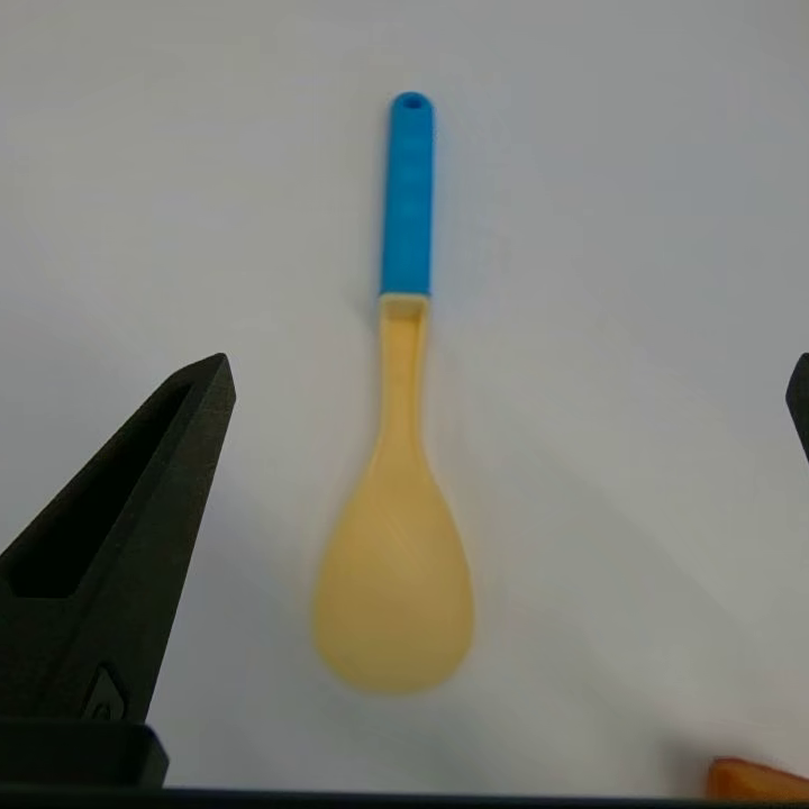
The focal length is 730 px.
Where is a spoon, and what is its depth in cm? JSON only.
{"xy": [391, 591], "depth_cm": 23.8}
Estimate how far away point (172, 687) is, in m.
0.23
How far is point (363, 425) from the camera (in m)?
0.26
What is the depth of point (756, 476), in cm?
26.2
